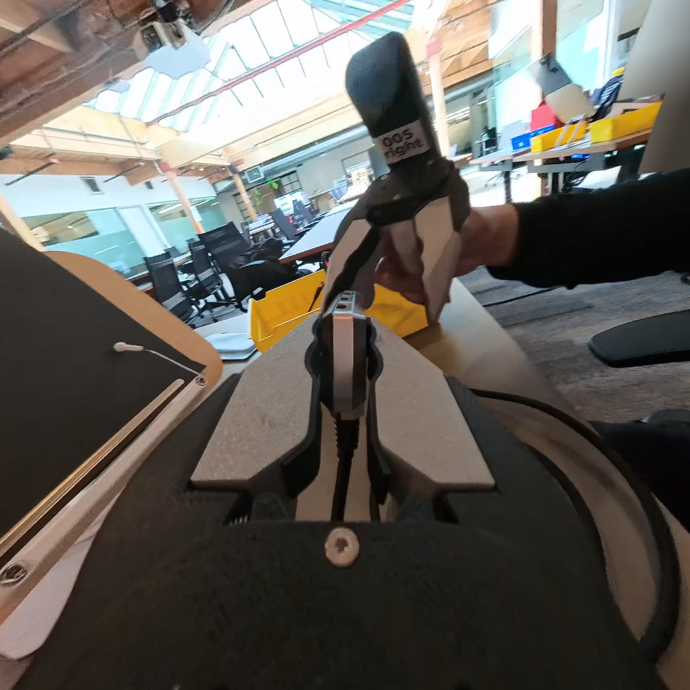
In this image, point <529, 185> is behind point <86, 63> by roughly 0.99 metres.
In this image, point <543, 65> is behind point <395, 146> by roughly 1.60 metres.
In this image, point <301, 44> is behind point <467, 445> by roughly 4.80 metres.
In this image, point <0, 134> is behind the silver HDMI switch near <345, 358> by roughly 3.64 metres.
